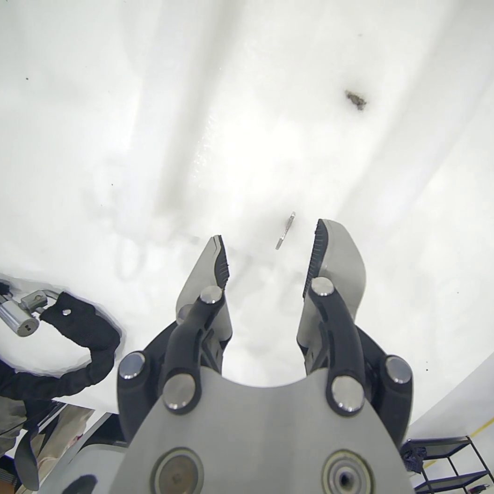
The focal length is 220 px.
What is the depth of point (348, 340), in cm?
6.9
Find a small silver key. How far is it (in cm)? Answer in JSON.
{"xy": [286, 228], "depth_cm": 17.8}
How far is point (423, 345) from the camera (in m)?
0.272
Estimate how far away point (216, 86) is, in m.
0.134
